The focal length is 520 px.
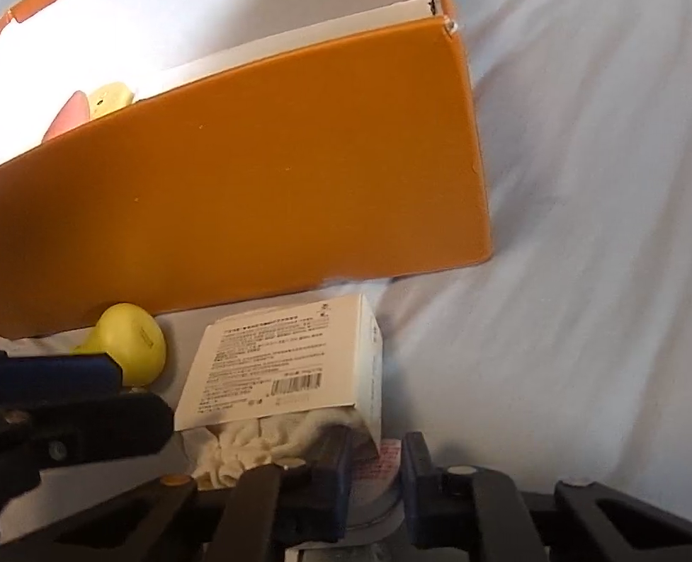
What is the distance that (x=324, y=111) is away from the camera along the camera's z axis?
14.1cm

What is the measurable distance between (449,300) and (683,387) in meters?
0.099

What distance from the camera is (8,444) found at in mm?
98

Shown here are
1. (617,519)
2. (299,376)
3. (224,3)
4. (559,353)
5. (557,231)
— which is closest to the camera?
(617,519)

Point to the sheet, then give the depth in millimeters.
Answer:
(599, 159), 222 millimeters

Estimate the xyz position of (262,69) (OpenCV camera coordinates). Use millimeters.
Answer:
(-22, -55, 128)

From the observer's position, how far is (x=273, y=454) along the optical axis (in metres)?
0.134

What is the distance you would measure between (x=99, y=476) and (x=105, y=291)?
3.36 inches

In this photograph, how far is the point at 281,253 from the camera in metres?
0.202

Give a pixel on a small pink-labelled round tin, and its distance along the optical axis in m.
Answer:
(379, 464), 0.133 m

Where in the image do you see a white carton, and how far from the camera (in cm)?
[281,364], 15.7 cm

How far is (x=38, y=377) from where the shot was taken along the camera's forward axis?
0.150 meters

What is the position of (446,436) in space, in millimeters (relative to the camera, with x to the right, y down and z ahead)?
(36, 56, 182)

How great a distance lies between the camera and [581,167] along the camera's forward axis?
0.222 meters

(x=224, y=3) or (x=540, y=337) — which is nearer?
(x=540, y=337)

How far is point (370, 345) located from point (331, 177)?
2.16 inches

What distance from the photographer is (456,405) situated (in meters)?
0.187

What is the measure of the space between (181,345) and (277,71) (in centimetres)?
14.6

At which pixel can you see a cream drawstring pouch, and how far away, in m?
[244, 443], 0.140 m

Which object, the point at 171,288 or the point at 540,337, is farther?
the point at 171,288

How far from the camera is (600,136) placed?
0.750ft
